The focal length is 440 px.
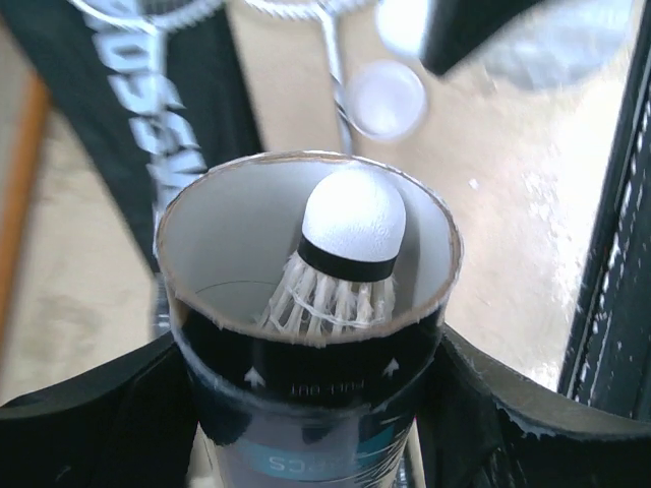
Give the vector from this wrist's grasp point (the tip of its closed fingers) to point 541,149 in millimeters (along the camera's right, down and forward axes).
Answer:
(175, -102, 195)

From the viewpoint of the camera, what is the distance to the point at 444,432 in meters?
0.11

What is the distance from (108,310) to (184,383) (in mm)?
352

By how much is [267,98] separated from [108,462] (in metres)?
0.36

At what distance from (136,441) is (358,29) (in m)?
0.38

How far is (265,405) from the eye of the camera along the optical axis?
8.7 cm

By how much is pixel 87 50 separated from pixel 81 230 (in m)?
0.17

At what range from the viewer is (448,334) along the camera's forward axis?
0.396 feet

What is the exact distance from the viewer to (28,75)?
18.05 inches

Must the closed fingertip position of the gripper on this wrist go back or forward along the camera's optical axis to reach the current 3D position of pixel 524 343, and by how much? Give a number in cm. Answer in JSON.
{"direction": "forward", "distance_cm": 18.9}

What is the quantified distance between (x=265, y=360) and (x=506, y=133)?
0.33 m

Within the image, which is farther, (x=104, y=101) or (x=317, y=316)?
(x=104, y=101)

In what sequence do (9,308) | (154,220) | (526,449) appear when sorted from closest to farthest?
(526,449) < (154,220) < (9,308)

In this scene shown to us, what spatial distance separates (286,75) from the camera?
1.299ft

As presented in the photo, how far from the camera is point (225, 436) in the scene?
10.0 cm

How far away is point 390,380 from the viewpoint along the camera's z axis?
88 millimetres

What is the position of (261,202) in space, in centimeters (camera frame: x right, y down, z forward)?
(-1.6, -1.1, 11.4)

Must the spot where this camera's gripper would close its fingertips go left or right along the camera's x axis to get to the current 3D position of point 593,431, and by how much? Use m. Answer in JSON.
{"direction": "right", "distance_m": 0.034}

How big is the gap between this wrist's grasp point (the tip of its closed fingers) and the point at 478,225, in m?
0.24

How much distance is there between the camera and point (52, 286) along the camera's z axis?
43.9 centimetres

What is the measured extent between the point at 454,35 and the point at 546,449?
117mm

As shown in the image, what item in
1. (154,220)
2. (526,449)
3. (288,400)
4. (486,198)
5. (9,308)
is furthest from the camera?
(9,308)

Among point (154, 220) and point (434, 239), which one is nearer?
point (434, 239)

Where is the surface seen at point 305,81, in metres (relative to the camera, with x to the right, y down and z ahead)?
(-0.017, -0.144, 0.392)

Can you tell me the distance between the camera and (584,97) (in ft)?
1.11

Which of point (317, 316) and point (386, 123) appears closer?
point (317, 316)

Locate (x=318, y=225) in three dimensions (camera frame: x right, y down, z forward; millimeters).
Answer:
(-1, -4, 100)
